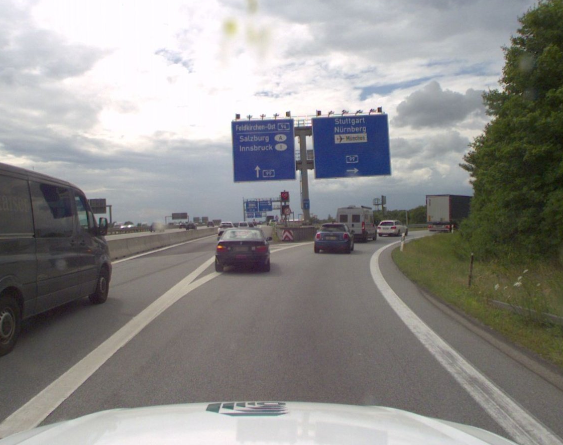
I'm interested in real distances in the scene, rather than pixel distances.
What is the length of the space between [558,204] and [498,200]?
3179mm

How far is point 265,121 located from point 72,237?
38.3m

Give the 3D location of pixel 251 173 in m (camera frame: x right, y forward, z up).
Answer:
(-2.90, 44.61, 4.47)

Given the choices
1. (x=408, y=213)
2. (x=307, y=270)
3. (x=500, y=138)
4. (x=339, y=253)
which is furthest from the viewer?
(x=408, y=213)

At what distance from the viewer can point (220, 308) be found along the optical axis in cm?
856

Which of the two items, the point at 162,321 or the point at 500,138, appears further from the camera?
the point at 500,138

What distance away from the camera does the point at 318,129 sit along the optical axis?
45.1 metres

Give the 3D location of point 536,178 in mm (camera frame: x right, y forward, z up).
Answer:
(8053, 16316, 1397)

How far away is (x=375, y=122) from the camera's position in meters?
45.4

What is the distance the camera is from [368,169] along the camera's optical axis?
45352 mm

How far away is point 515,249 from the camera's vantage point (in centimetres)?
1787

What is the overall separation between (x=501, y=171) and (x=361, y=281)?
8.19 meters

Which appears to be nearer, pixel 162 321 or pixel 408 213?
pixel 162 321

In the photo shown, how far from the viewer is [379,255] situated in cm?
2215

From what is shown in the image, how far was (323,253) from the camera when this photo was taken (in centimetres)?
2306

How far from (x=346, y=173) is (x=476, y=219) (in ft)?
72.6

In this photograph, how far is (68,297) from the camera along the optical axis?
746 centimetres

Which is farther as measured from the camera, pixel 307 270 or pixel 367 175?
pixel 367 175

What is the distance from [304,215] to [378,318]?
44390 mm

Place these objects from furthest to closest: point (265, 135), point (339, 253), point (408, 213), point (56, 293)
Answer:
point (408, 213) > point (265, 135) > point (339, 253) > point (56, 293)

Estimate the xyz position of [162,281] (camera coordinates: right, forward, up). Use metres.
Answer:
(-3.15, 12.58, -1.53)

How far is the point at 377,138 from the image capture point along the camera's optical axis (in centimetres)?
4544

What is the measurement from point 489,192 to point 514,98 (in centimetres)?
568
